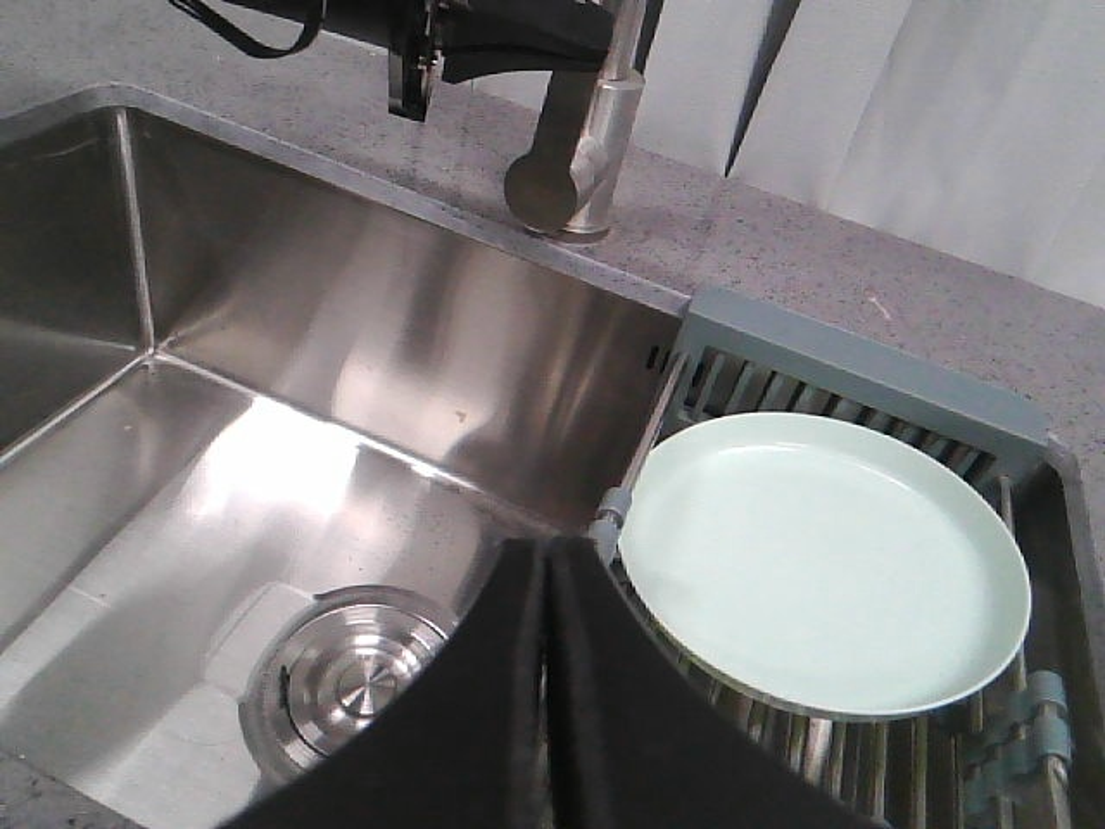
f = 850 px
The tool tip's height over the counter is fifteen centimetres.
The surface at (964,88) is ten centimetres above the counter.
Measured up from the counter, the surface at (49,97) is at zero centimetres.
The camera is twenty-five centimetres above the counter.
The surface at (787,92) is seven centimetres above the counter.
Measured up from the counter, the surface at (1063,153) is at eight centimetres.
